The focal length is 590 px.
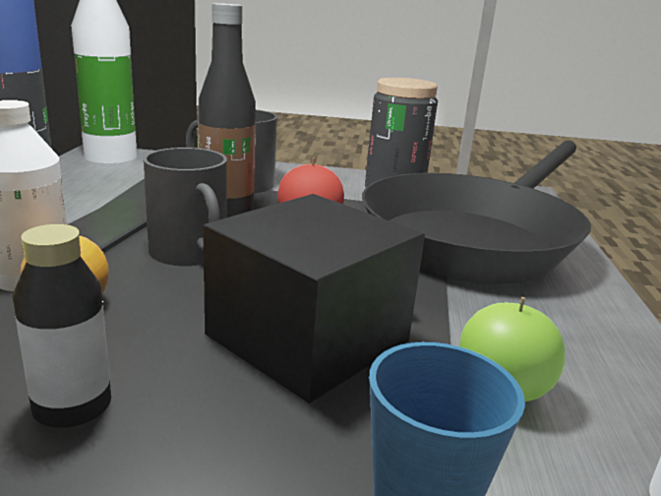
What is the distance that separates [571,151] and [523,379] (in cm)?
53.9

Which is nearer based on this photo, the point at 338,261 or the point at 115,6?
the point at 338,261

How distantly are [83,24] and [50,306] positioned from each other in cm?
59.4

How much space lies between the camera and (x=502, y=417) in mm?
296

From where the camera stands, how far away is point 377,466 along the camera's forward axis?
11.61 inches

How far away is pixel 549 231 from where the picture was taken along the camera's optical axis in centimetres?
68.2

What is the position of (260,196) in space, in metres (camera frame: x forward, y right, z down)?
(0.764, -0.091, -0.067)

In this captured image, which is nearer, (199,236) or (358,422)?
(358,422)

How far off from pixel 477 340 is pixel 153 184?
318 millimetres

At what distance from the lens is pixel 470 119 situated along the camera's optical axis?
285.6 cm

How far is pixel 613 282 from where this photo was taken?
608 mm

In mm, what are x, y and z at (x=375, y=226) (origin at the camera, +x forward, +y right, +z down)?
(440, 33, -16)

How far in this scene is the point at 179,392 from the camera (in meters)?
0.393

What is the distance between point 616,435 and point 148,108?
4.523 feet

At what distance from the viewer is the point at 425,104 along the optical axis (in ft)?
2.438

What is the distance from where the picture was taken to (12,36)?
0.591 metres
